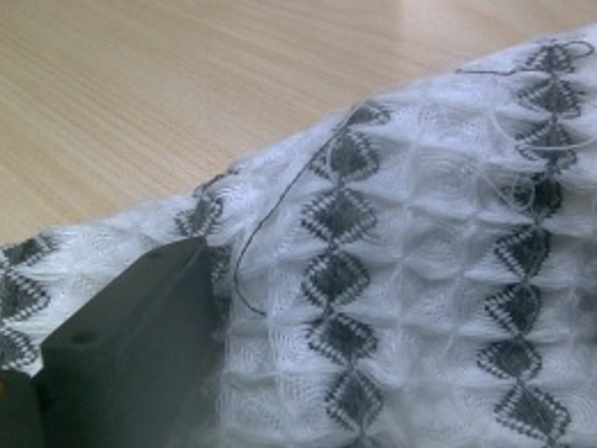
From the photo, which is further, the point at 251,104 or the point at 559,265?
the point at 251,104

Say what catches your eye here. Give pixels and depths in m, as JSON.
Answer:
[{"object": "cloth", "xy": [430, 283], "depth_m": 0.082}]

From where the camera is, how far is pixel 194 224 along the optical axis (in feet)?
0.305

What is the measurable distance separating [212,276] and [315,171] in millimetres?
26

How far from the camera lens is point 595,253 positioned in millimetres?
79

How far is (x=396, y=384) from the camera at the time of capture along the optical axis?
77mm

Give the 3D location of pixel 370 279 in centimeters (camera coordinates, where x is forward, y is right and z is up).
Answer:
(8.2, 1.2, -0.9)

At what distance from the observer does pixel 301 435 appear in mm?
76

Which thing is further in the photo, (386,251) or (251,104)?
(251,104)

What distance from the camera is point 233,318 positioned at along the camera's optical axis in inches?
3.34

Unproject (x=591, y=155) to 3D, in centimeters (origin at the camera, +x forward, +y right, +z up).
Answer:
(8.3, 5.2, 1.2)

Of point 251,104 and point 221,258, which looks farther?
point 251,104

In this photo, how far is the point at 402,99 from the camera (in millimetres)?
92

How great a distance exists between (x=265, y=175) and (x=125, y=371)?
4.0 centimetres

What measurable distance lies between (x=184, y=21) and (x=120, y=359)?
0.138m

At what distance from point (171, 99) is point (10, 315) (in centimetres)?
8.2

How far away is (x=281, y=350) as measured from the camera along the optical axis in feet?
0.270

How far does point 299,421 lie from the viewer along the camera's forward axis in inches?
3.03
